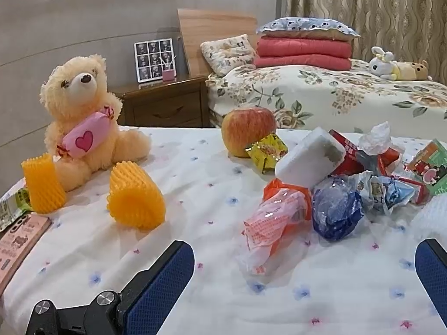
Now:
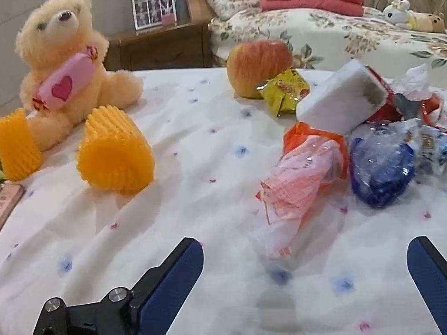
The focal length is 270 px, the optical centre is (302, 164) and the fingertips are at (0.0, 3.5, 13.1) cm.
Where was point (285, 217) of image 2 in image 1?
[260, 244]
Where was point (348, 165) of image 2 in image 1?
[311, 210]
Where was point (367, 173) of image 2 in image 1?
[323, 215]
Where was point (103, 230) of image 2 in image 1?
[127, 254]
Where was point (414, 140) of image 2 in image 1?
[365, 188]
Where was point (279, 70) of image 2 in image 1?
[264, 135]
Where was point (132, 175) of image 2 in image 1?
[149, 216]
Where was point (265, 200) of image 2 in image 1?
[246, 234]
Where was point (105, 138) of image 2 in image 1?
[131, 188]
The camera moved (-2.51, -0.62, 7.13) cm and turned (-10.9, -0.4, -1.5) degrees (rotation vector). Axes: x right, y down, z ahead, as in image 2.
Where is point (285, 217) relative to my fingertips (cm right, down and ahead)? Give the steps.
Match in image 1: (260, 244)
Lens distortion: too large to triangulate
Depth ≈ 15.5 cm
Right of the camera = (x − centre x) × depth ÷ focal length = (285 − 302) × 15.5 ÷ 270 = -1.0 cm
Down from the camera = (y − centre y) × depth ÷ focal length = (217 − 164) × 15.5 ÷ 270 = 3.0 cm
Offset = (right, down, depth) − fingertips = (-1.0, 3.0, 15.5) − (0.0, 3.5, 13.1) = (-1.0, -0.5, 2.4) cm
Would the fingertips close on that exact spot? no
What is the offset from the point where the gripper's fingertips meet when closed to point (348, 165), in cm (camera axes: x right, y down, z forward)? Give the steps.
Match in image 1: (311, 210)
Lens distortion: small
Without the rotation = (311, 210) rotated by (10.9, 0.4, 1.5) degrees = (312, 158)
Disparity in x = 312 − 348 = -36 px
Pixels from centre = 312 − 302 = 10 px
Depth = (focal length × move right − pixels from centre × move ahead) ÷ disparity = (270 × (-2.51) − 10 × 7.13) ÷ (-36) = (-677.7 − 71.3) ÷ (-36) = -749 ÷ (-36) = 20.8 cm
Right of the camera = (x − centre x) × depth ÷ focal length = (348 − 302) × 20.8 ÷ 270 = 3.5 cm
Down from the camera = (y − centre y) × depth ÷ focal length = (165 − 164) × 20.8 ÷ 270 = 0.1 cm
Offset = (right, down, depth) − fingertips = (3.5, 0.1, 20.8) − (0.0, 3.5, 13.1) = (3.5, -3.4, 7.7) cm
Would the fingertips close on that exact spot? no
